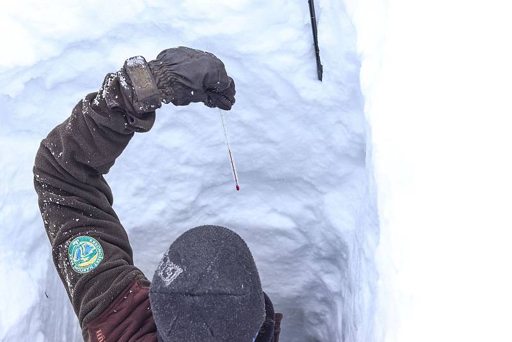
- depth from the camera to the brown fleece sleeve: 145 centimeters
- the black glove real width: 11 centimeters
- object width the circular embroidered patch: 7 centimeters
